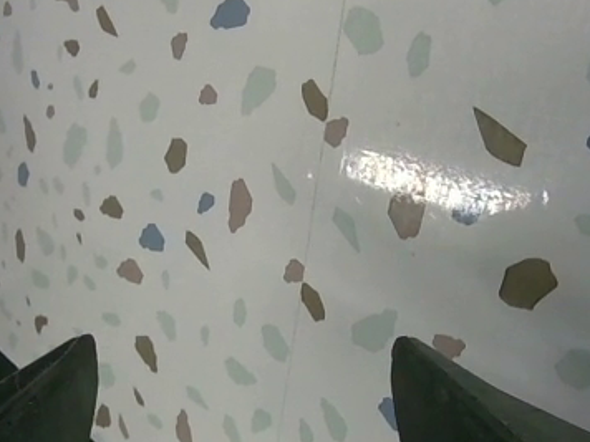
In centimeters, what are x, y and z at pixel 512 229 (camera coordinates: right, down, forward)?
(5.6, 0.2, 17.1)

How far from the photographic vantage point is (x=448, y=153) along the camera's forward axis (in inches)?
7.11

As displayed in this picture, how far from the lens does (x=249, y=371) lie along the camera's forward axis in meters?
0.250

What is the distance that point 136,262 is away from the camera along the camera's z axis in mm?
291

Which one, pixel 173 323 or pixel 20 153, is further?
pixel 20 153

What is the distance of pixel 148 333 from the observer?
0.294m

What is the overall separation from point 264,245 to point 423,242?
65mm

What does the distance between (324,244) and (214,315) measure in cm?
6.8

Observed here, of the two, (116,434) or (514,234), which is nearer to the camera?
(514,234)

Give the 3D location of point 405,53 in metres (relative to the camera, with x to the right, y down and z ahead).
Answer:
(0.030, -0.046, 0.185)

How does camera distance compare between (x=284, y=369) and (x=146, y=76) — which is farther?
(x=146, y=76)

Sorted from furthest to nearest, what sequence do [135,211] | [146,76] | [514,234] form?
[135,211] → [146,76] → [514,234]

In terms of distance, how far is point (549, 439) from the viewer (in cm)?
8.6

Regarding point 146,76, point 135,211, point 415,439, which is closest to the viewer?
point 415,439

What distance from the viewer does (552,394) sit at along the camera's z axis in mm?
170

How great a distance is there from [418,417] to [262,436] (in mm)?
139

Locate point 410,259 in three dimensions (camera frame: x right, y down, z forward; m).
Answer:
(0.033, 0.011, 0.193)

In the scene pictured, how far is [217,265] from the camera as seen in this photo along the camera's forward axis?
253mm

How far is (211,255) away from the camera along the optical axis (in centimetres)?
25.5

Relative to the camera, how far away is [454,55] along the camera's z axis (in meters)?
0.175

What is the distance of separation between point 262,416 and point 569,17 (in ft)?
0.559

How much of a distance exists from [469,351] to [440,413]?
0.255 feet

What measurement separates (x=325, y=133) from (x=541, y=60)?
6.8 cm
